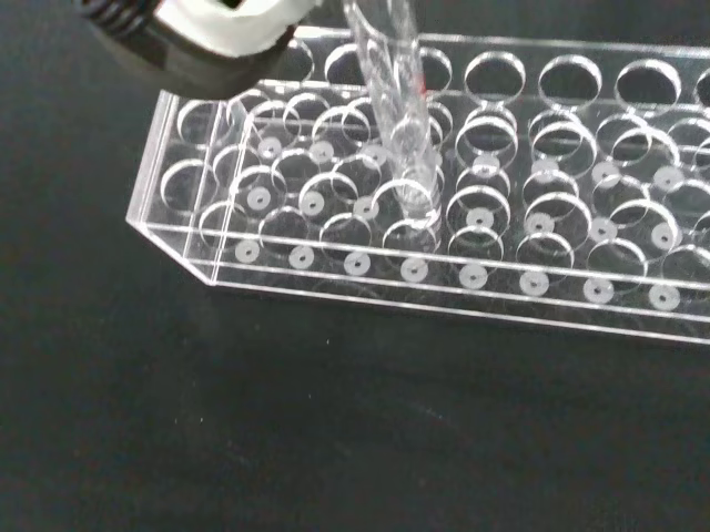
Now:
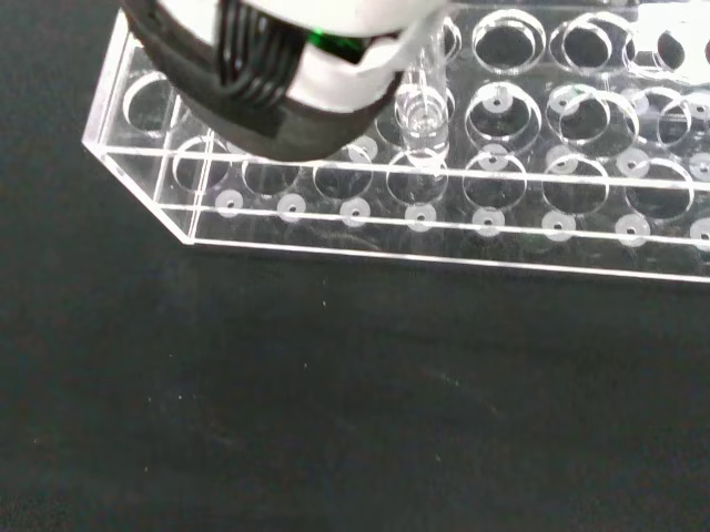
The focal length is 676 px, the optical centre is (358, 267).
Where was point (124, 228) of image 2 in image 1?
[156, 268]
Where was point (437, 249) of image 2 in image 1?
[429, 299]
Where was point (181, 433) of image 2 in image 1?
[202, 452]
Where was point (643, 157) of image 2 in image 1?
[612, 224]
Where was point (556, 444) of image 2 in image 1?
[522, 476]
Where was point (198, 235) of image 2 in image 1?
[219, 278]
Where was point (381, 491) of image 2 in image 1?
[371, 510]
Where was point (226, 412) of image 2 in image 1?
[241, 436]
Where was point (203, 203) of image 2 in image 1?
[225, 251]
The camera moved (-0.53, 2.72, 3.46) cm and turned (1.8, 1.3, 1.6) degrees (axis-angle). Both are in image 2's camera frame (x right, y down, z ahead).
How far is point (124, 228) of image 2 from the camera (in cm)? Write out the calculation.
Match in image 1: (156, 268)
Lens distortion: small
With the camera's turn undone = (156, 268) rotated by (-1.8, -1.3, -1.6) degrees = (139, 295)
Parallax in y = 295 - 228 = 67 px
Pixels from centre = 295 - 267 = 28 px
Depth = (focal length * move down - pixels from centre * move ahead) / parallax = (676 * 2.72 - 28 * 3.46) / 67 = (1838.72 - 96.88) / 67 = 1741.84 / 67 = 26.0 cm
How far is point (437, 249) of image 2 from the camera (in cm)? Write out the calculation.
Match in image 1: (429, 299)
Lens distortion: small
With the camera's turn undone = (429, 299) rotated by (-1.8, -1.3, -1.6) degrees = (415, 318)
Parallax in y = 318 - 249 = 69 px
Pixels from centre = 318 - 267 = 51 px
Depth = (focal length * move down - pixels from centre * move ahead) / parallax = (676 * 2.72 - 51 * 3.46) / 69 = (1838.72 - 176.46) / 69 = 1662.26 / 69 = 24.1 cm
